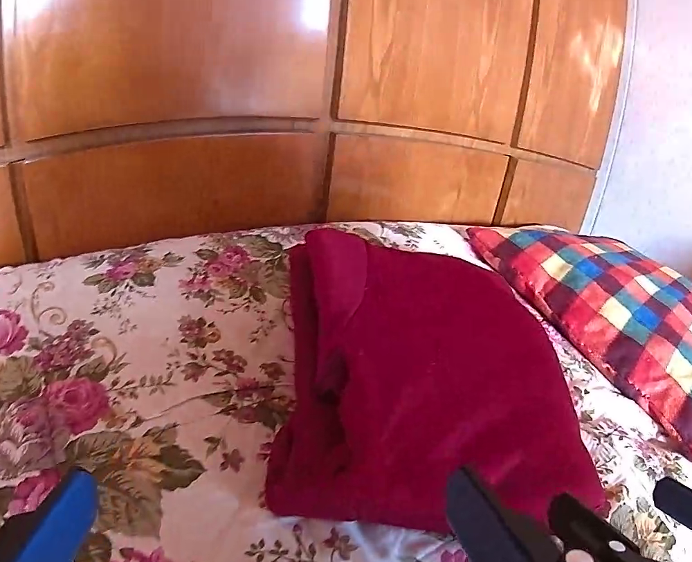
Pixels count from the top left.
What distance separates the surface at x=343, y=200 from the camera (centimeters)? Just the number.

61.3

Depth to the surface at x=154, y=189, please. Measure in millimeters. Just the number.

464

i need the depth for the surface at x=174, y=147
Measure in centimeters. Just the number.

45.4

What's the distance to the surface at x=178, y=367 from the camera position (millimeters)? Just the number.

290

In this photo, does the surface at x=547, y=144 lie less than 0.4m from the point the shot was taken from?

no

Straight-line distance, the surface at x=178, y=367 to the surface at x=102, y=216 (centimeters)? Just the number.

26.7

